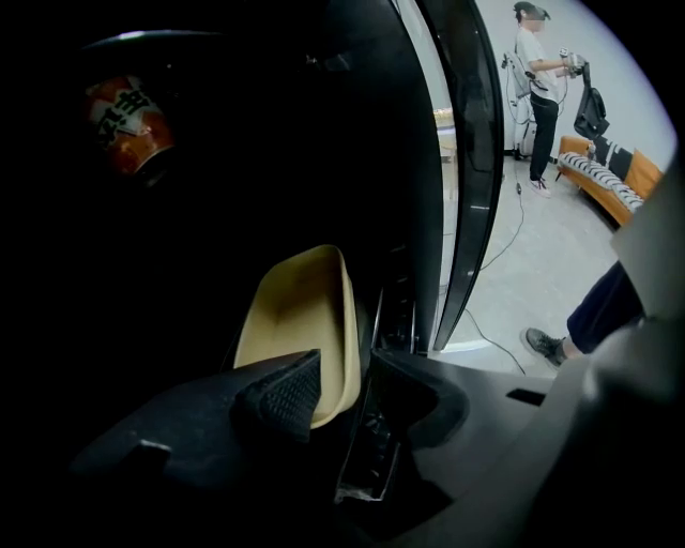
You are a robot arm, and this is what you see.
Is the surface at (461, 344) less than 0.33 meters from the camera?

No

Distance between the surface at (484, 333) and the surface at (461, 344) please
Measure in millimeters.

Around 119 millimeters, point to point.

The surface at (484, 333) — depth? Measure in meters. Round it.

0.56 meters.

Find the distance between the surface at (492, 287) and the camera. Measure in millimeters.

I'd estimate 659 millimeters.

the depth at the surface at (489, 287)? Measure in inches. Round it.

I'd estimate 26 inches.

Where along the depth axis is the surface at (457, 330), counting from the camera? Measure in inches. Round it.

It's about 25 inches away.

